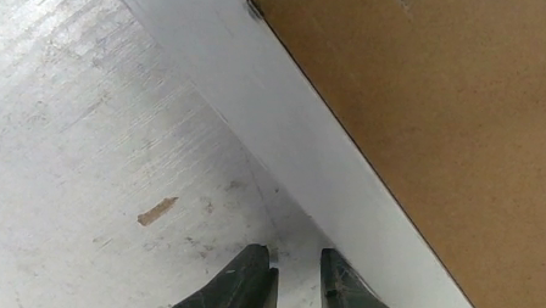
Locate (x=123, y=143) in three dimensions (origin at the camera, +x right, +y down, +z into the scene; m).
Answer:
(-0.036, -0.002, 0.133)

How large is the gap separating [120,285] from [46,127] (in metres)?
0.049

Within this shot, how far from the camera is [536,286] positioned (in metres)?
0.146

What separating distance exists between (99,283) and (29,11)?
0.073 m

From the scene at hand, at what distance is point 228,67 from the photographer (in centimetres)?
12.3

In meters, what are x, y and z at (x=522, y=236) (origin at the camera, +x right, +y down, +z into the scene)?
(0.069, 0.023, 0.139)

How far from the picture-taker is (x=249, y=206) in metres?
0.143

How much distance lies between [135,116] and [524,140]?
96mm

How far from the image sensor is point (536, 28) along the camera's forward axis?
0.381ft

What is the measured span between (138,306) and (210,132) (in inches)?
2.32

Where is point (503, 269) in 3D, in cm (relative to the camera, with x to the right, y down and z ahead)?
(6.6, 3.3, 14.4)

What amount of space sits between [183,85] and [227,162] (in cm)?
2.2

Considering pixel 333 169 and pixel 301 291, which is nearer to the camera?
pixel 333 169

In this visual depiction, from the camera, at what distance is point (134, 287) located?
0.495ft

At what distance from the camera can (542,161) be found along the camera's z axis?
0.426 feet

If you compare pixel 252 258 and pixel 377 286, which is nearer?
pixel 252 258

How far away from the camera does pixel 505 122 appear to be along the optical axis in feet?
0.412

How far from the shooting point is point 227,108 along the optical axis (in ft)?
0.421

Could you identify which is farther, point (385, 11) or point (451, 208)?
point (451, 208)

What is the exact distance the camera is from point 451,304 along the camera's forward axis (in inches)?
5.95
